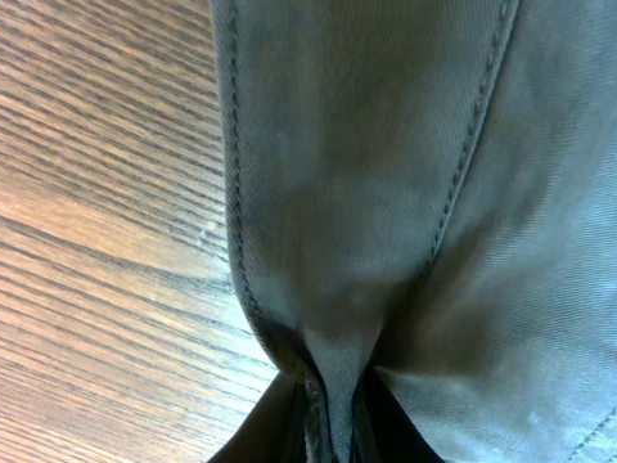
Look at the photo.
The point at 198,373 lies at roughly 0.13 m from the camera.
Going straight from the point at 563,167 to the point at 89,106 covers 0.10 m.
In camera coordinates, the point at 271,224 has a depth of 0.10 m.
